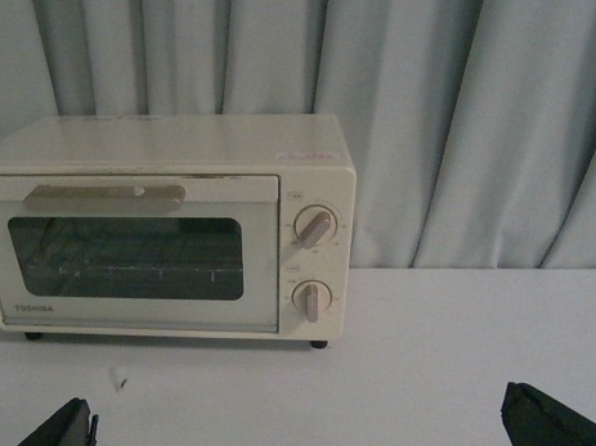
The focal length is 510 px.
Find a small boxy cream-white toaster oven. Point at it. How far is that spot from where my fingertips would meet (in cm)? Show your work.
Where the fingertips would meet: pixel (275, 402), depth ≈ 10.0 cm
Small boxy cream-white toaster oven: pixel (124, 190), depth ≈ 39.3 cm
Ahead = object depth - fingertip depth = 39.3 - 10.0 = 29.3 cm
Right of the fingertips ≈ -9.3 cm
Down from the fingertips ≈ -9.7 cm
Distance = √(ahead² + right² + down²) = √(29.3² + (-9.3)² + (-9.7)²) = 32.2 cm
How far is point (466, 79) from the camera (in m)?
0.497
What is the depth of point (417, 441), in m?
0.420
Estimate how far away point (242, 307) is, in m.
0.444
